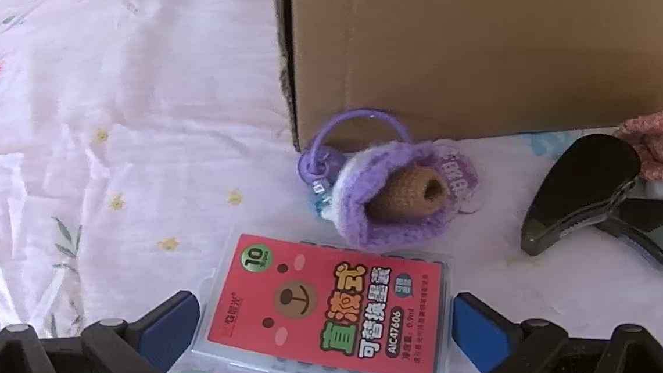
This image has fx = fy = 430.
Q: Tell me which way the black clamshell case seen at (612, 200) should move sideways to be centred in the frame.
A: left
Q: In the camera view, which way is the cardboard box seen at (505, 37) from the purple knitted pouch: left or right?
A: right
Q: Hey, in this wrist-cam shot, is the black clamshell case seen at (612, 200) down or up from the cardboard box seen at (505, 37)?
A: down
Q: Toward the red refill pack in the image: is the purple knitted pouch moved up or down?
A: down
Q: Does the cardboard box seen at (505, 37) appear to the left or to the right of the red refill pack in the frame?
A: right
